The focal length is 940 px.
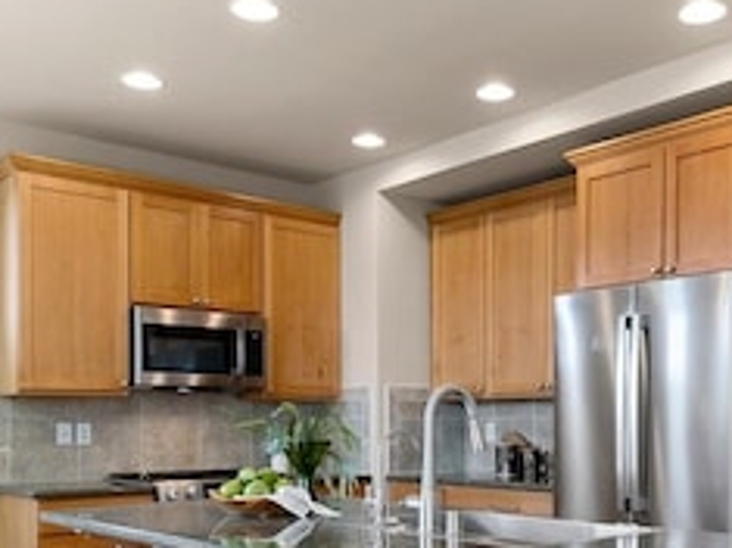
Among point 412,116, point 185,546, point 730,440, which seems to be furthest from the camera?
point 412,116

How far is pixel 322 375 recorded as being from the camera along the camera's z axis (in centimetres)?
577

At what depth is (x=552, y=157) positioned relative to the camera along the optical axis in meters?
4.93

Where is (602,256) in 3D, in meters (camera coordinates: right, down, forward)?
(1.08, -0.07, 4.22)

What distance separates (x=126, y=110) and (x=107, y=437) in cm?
171

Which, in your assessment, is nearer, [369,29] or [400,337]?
[369,29]

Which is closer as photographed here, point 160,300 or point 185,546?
point 185,546

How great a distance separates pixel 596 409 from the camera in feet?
12.6

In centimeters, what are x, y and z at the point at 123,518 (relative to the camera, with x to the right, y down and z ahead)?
(-71, 74, 282)

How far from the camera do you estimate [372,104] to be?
470 cm

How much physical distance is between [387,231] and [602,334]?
2.11m

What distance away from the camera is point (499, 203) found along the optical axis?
5300mm

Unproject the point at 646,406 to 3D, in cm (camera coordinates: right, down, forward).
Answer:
(112, 53, 360)

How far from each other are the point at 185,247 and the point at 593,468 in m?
2.63

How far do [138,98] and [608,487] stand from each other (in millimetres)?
2828

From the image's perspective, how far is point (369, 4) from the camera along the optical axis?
363 centimetres

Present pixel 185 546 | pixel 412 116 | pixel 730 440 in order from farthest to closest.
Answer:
pixel 412 116 > pixel 730 440 > pixel 185 546

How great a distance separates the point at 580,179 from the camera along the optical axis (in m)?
4.41

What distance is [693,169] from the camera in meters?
3.91

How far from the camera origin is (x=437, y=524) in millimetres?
2544

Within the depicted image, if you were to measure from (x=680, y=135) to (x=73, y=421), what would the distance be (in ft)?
11.1

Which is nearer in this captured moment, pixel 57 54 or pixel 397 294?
pixel 57 54

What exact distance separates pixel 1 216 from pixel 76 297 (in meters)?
0.55
